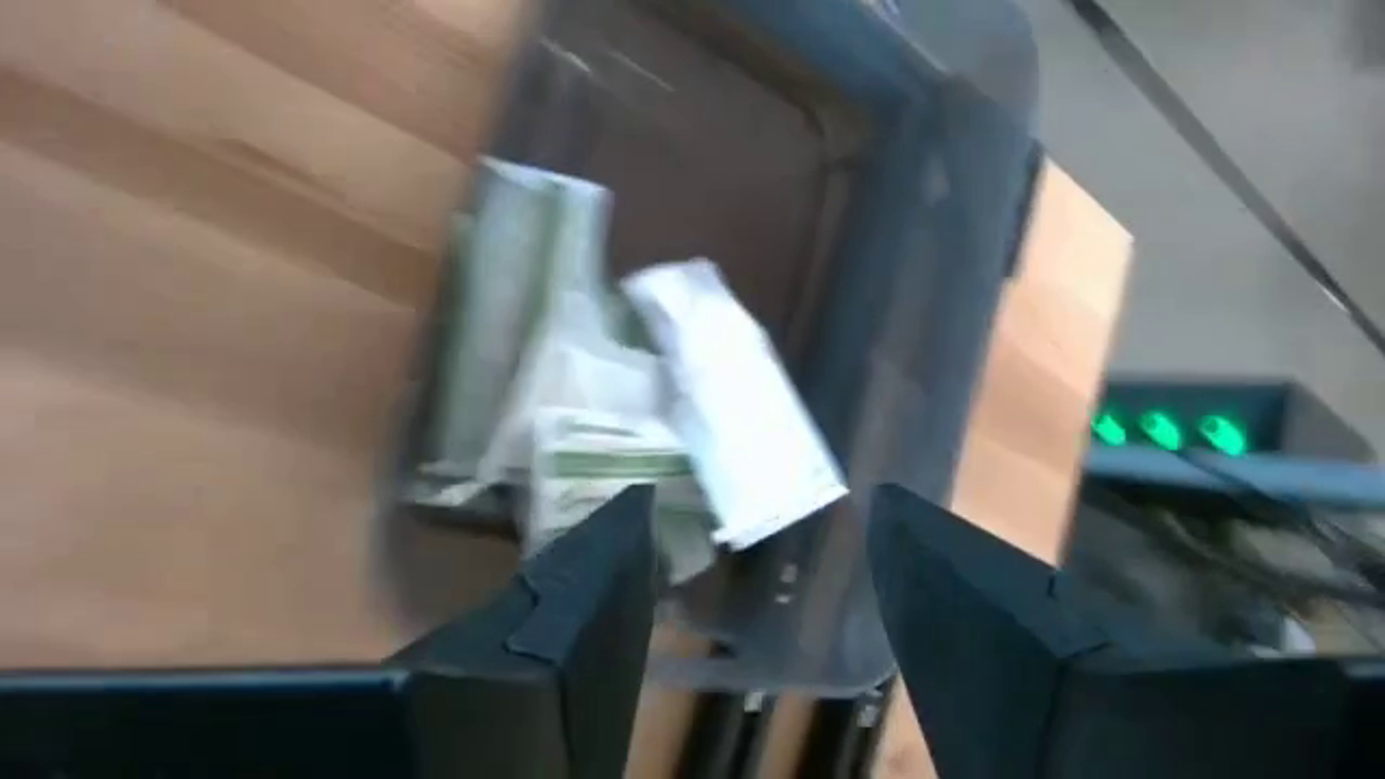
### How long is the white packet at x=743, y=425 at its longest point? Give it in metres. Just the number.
0.087

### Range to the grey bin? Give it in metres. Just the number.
0.251

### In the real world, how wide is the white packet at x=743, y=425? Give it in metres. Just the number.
0.038

